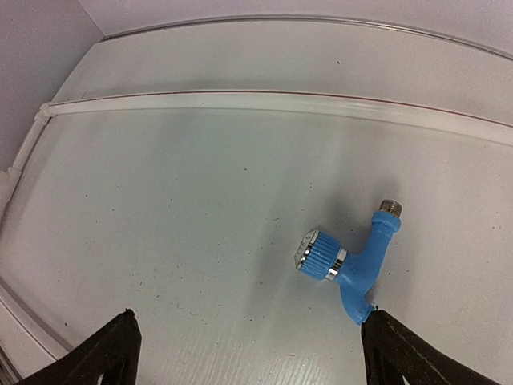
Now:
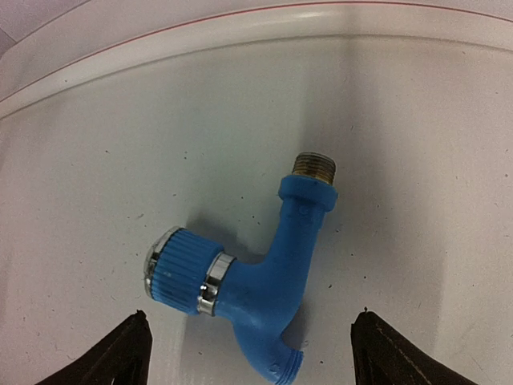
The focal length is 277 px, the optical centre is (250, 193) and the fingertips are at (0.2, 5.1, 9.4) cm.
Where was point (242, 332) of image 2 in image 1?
[347, 291]
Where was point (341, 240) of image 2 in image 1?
[397, 249]
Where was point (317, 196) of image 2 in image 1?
[392, 224]
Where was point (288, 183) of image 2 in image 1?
[379, 215]
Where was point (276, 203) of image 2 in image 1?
[366, 224]
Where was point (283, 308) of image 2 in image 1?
[370, 279]
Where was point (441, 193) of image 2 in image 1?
[452, 232]
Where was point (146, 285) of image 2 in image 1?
[300, 261]
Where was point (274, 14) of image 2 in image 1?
[375, 105]
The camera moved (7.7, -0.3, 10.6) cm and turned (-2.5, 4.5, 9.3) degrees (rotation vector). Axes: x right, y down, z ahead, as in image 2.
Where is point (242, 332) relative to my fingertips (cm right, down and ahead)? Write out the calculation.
Same point in image 1: (347, 291)
Lens distortion: too large to triangulate
Depth by eye: about 11.2 cm
Right of the camera: about -0.3 cm
Down from the camera: about 6.1 cm
Offset = (right, down, depth) - fingertips = (-0.3, 6.1, 11.2) - (0.2, 5.1, 9.4) = (-0.5, 1.0, 1.8) cm
Between the fingers? maybe
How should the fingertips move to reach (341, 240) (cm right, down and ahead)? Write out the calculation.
Same point in image 1: (397, 249)
Lens distortion: too large to triangulate
Depth by eye: about 13.3 cm
Right of the camera: about 4.5 cm
Down from the camera: about 2.4 cm
Offset = (right, down, depth) - fingertips = (4.5, 2.4, 13.3) - (0.2, 5.1, 9.4) = (4.3, -2.7, 3.9) cm
Between the fingers? no
